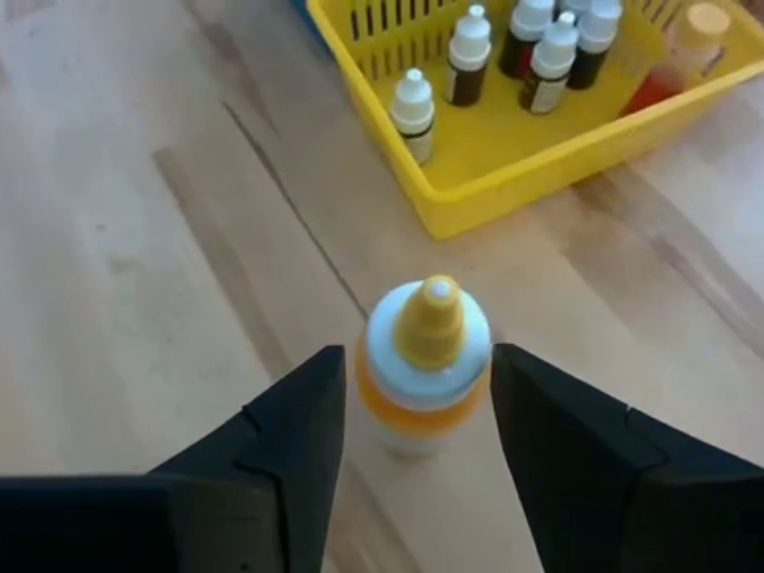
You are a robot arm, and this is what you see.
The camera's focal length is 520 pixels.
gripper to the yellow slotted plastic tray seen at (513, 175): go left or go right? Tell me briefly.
Right.
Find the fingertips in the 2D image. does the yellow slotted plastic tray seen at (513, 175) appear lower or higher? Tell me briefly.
The yellow slotted plastic tray seen at (513, 175) is higher in the 2D image.
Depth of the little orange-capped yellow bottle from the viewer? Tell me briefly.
Its depth is about 10.3 cm.
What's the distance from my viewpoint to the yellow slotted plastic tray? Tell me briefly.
Its depth is about 17.7 cm.
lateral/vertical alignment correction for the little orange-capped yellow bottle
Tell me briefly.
0.2 cm left and 0.7 cm up, then it's aligned.
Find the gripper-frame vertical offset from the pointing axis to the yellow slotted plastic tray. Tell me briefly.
2.8 cm up relative to the gripper axis.
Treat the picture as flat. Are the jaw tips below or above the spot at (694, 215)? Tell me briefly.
The jaw tips appear below the spot at (694, 215) in the picture.
